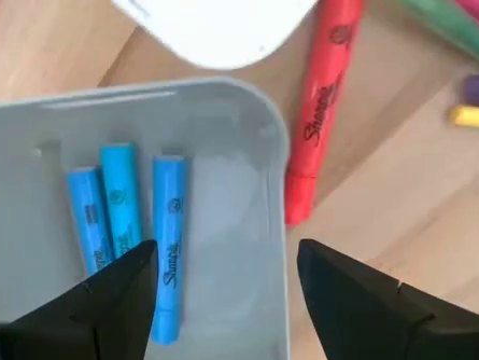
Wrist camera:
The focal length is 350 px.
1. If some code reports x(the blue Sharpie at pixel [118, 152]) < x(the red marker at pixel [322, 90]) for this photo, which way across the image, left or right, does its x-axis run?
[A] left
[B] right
[B]
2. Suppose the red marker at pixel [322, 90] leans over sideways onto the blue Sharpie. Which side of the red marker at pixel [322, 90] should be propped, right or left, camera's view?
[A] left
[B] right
[A]
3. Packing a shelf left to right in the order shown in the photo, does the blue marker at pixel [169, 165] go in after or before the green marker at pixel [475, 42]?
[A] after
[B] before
[B]
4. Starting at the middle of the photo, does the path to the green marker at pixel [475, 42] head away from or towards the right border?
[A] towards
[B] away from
[A]
